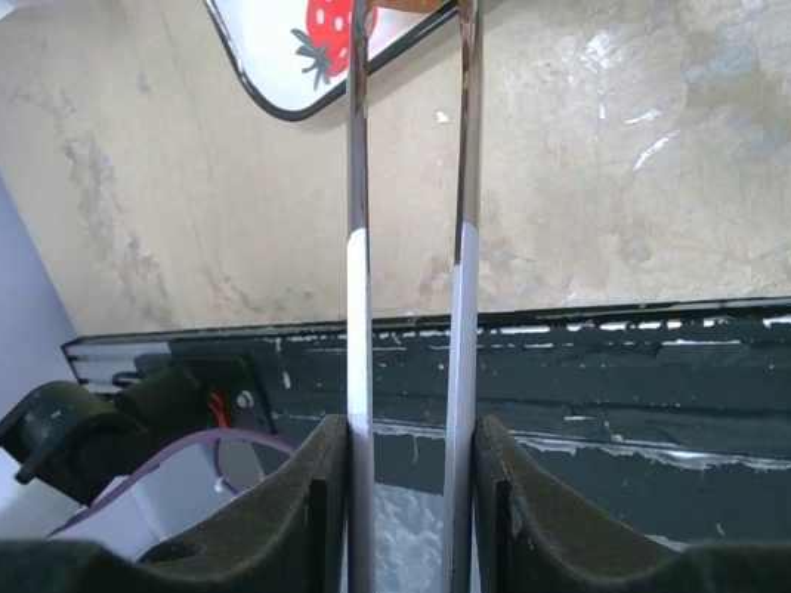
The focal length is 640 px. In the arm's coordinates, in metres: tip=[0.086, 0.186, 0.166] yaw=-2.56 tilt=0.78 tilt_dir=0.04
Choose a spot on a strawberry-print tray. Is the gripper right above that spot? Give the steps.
Strawberry-print tray: at (284, 36)
Spot straight below the gripper: (675, 249)
Gap right in the picture ≈ -0.212 m
Gap up in the picture ≈ 0.070 m
Picture right, in the arm's axes = (cos(yaw), sin(yaw)) = (cos(-2.56), sin(-2.56)) = (-0.836, -0.549)
Picture up, in the arm's axes = (-sin(yaw), cos(yaw)) = (0.549, -0.836)
Move = gap right * picture right + gap up * picture up = -0.212 * (-0.836, -0.549) + 0.070 * (0.549, -0.836) = (0.216, 0.058) m
New position = tip + move = (0.086, 0.186) + (0.216, 0.058) = (0.302, 0.244) m
Distance to move = sqrt(0.216^2 + 0.058^2) = 0.224 m
Lined up (within 0.02 m)? 0.224 >= 0.02, so no
